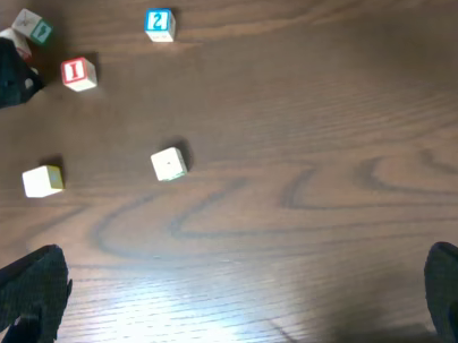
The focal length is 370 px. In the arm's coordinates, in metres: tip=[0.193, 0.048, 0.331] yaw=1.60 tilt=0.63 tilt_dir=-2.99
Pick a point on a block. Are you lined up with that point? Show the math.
Block: at (159, 16)
Where the gripper would land if lowered vertically: (267, 225)
Offset right in the picture ≈ -0.130 m
Offset up in the picture ≈ 0.252 m
Picture right, in the arm's axes = (cos(yaw), sin(yaw)) = (cos(1.60), sin(1.60)) = (-0.029, 1.000)
Picture up, in the arm's axes = (-sin(yaw), cos(yaw)) = (-1.000, -0.029)
Move = offset right · picture right + offset up · picture up = -0.130 · (-0.029, 1.000) + 0.252 · (-1.000, -0.029) = (-0.248, -0.137) m
Target = tip + move = (0.193, 0.048) + (-0.248, -0.137) = (-0.055, -0.089) m
Distance to move = √((-0.248)² + (-0.137)²) = 0.283 m
Lined up (within 0.02 m)? 0.283 ≥ 0.02, so no
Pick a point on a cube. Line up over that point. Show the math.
Cube: at (169, 165)
Where the gripper would land if lowered vertically: (267, 225)
Offset right in the picture ≈ -0.111 m
Offset up in the picture ≈ 0.067 m
Picture right, in the arm's axes = (cos(yaw), sin(yaw)) = (cos(1.60), sin(1.60)) = (-0.029, 1.000)
Picture up, in the arm's axes = (-sin(yaw), cos(yaw)) = (-1.000, -0.029)
Move = offset right · picture right + offset up · picture up = -0.111 · (-0.029, 1.000) + 0.067 · (-1.000, -0.029) = (-0.064, -0.113) m
Target = tip + move = (0.193, 0.048) + (-0.064, -0.113) = (0.129, -0.065) m
Distance to move = √((-0.064)² + (-0.113)²) = 0.130 m
Lined up to begin with (within 0.02 m)? 0.130 ≥ 0.02, so no
